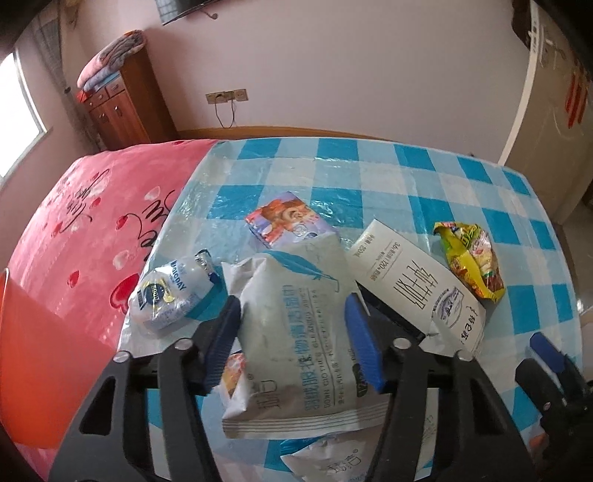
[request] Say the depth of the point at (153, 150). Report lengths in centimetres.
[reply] around 60.0cm
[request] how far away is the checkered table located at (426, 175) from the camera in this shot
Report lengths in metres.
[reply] around 0.259m
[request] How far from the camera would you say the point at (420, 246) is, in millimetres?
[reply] around 201mm
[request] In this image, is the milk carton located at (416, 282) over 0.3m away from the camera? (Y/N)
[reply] N
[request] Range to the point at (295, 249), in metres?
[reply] around 0.137m
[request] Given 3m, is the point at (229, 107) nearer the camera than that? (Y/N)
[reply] Y
